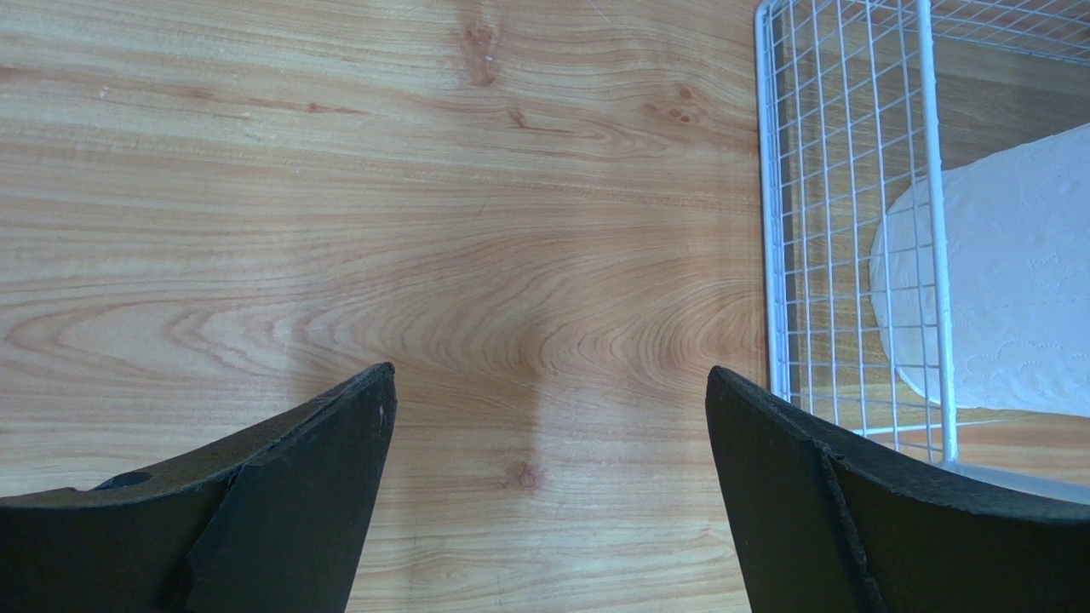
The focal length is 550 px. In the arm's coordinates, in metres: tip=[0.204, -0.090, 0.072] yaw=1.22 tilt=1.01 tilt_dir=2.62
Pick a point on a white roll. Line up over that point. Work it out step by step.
White roll: pixel (1035, 375)
Spot straight below the gripper: (503, 378)
Error right in the image ~ 0.179 m
Error up in the image ~ 0.004 m
Image right, in the arm's axes = (cos(yaw), sin(yaw)) = (cos(1.22), sin(1.22)) = (0.344, 0.939)
Image up, in the arm's axes = (-sin(yaw), cos(yaw)) = (-0.939, 0.344)
Move = error right * image right + error up * image up = 0.179 * (0.344, 0.939) + 0.004 * (-0.939, 0.344) = (0.058, 0.169) m
Goal = tip + move = (0.204, -0.090) + (0.058, 0.169) = (0.262, 0.079) m
Distance to move = sqrt(0.058**2 + 0.169**2) = 0.179 m
Lined up before the move (within 0.02 m)? 0.179 >= 0.02, so no
